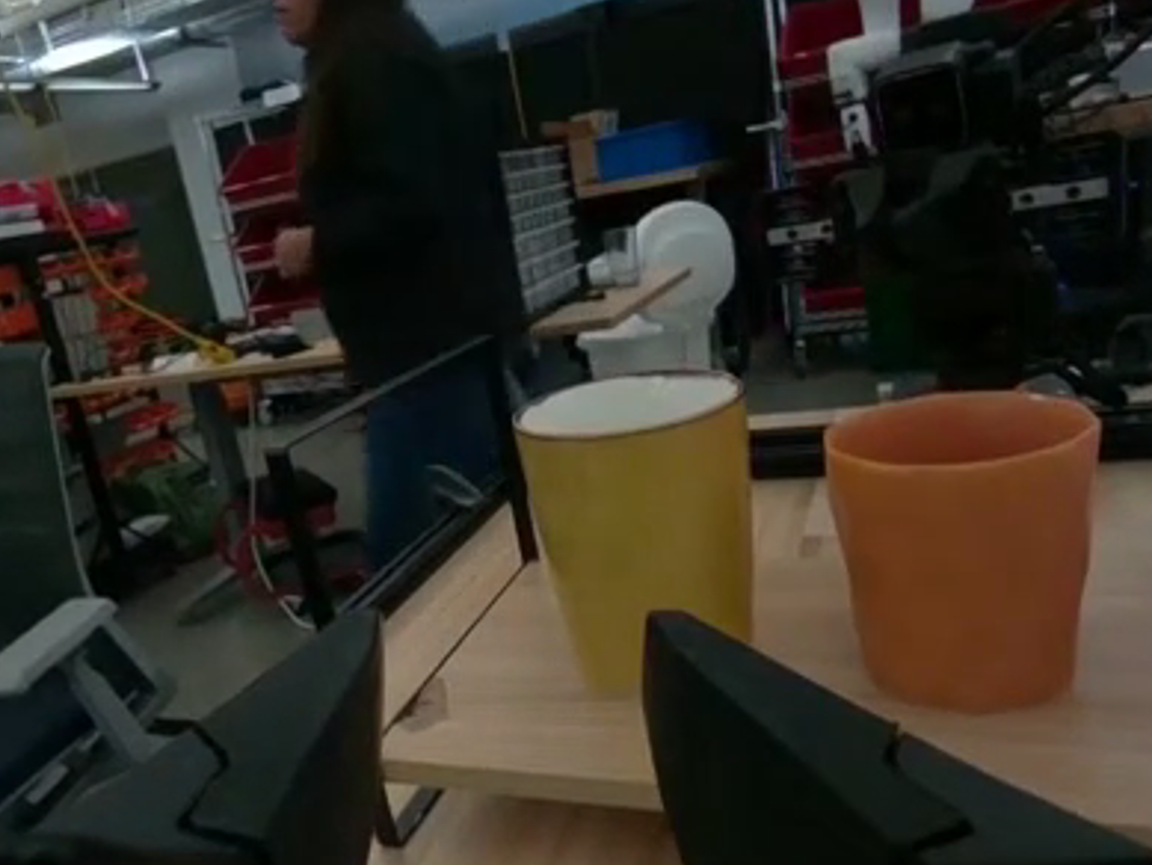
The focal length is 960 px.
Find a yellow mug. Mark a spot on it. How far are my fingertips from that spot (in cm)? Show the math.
Where the fingertips would meet: pixel (533, 666), depth ≈ 11.0 cm
Yellow mug: pixel (632, 519), depth ≈ 35.7 cm
Forward = object depth − fingertip depth = 35.7 − 11.0 = 24.7 cm
Right of the fingertips ≈ 6.0 cm
Down from the fingertips ≈ -1.1 cm
Distance = √(forward² + right² + down²) = √(24.7² + 6.0² + (-1.1)²) = 25.4 cm
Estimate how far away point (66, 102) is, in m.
5.116
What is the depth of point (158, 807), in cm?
6.2
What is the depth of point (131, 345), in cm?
345.4
